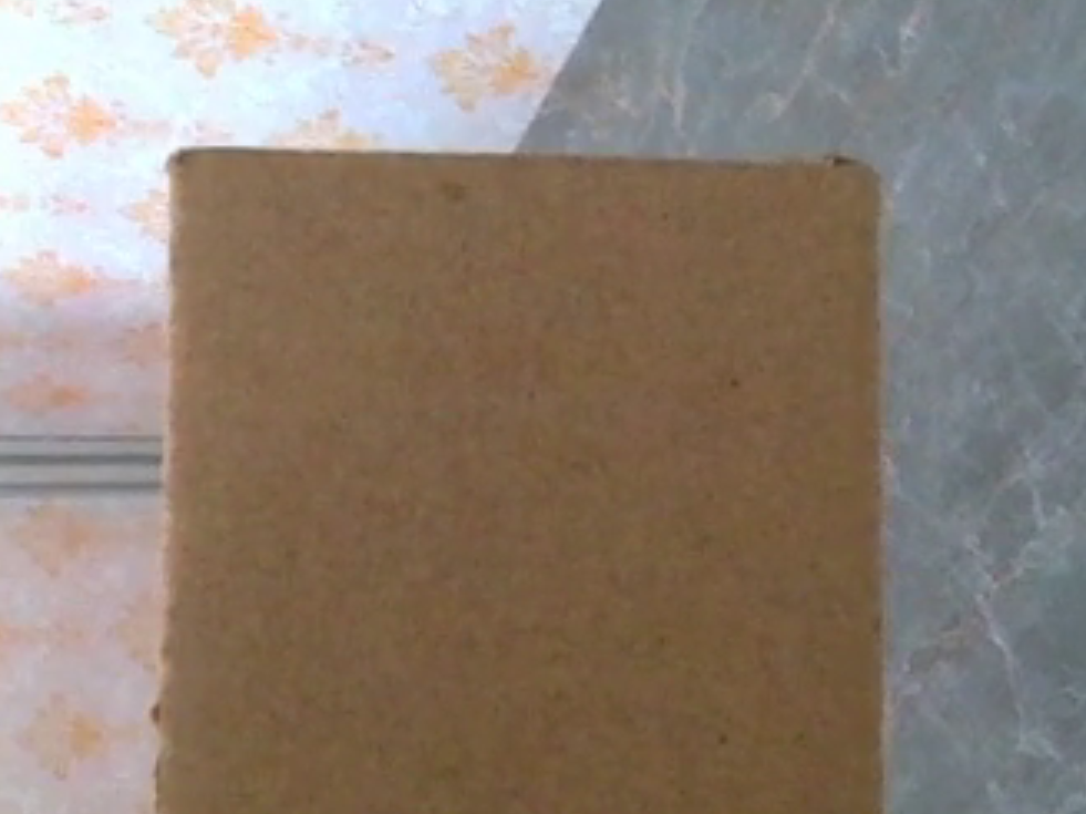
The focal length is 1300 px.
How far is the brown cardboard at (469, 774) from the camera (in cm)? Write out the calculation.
Actual span ≈ 4.1 cm
Edges: (161, 774), (878, 774)
Span in pixels = 878 − 161 = 717 px
Depth = focal length × actual span ÷ span in pixels = 1300 × 4.1 ÷ 717 = 7.4 cm
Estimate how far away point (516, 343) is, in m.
0.075
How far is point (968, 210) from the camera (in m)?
0.364
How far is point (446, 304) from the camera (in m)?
0.075
